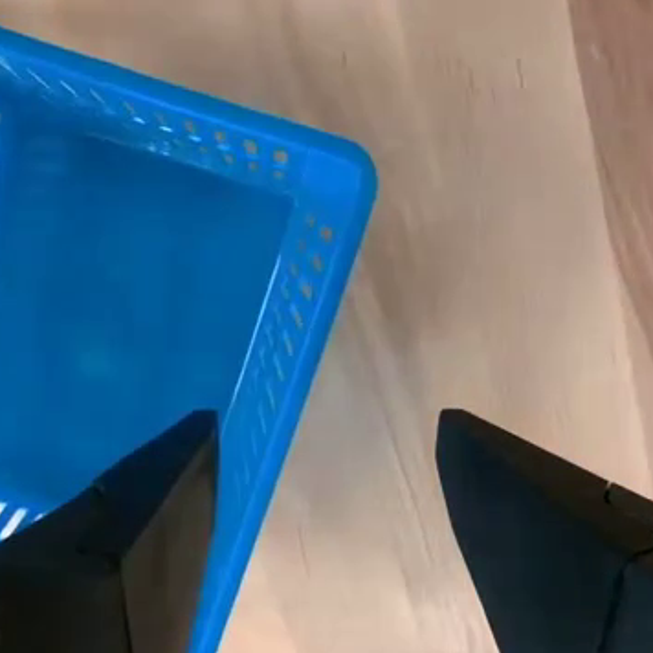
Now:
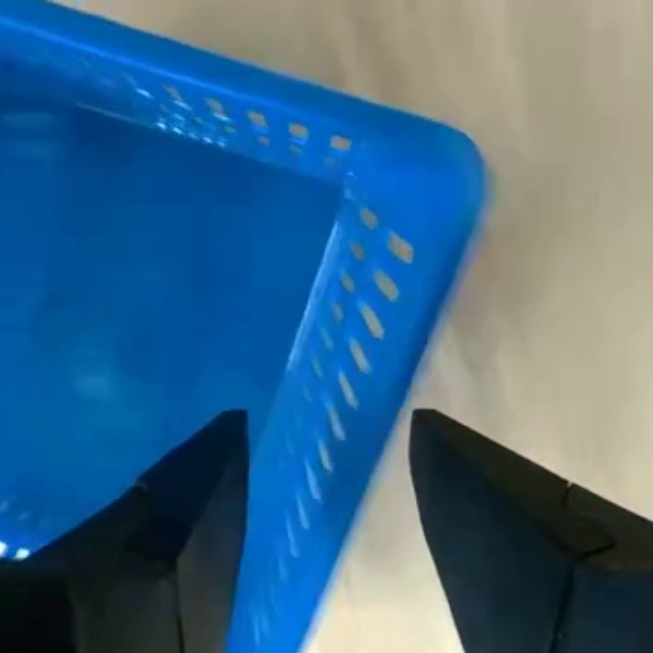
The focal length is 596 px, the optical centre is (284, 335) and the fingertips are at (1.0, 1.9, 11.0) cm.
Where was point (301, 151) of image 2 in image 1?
[255, 166]
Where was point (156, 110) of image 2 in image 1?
[146, 136]
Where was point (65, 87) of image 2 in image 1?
[74, 116]
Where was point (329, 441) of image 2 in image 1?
[266, 410]
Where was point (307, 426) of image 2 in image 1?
[254, 402]
